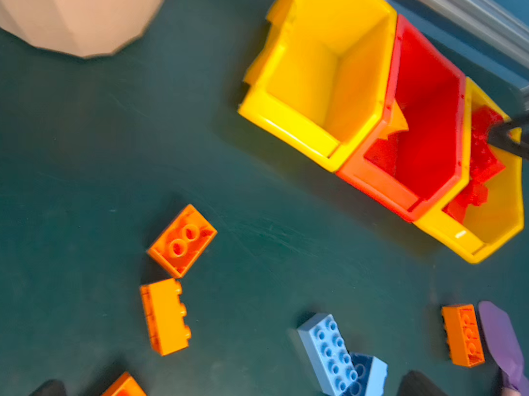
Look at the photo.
As seen in the photo, from the long orange lego located at column 181, row 242 the gripper is off to the right.
Which way the blue brick located at column 320, row 335 moves to reach the long orange lego located at column 181, row 242, left or right in the image: left.
Toward the yellow bin located at column 320, row 69, the blue brick located at column 320, row 335 must move in the image in this vertical direction: up.
The depth of the long orange lego located at column 181, row 242 relative to the yellow bin located at column 320, row 69, from the camera's perspective: closer.
Carrying the yellow bin located at column 320, row 69 to the long orange lego located at column 181, row 242 means a horizontal move to the left in the frame.
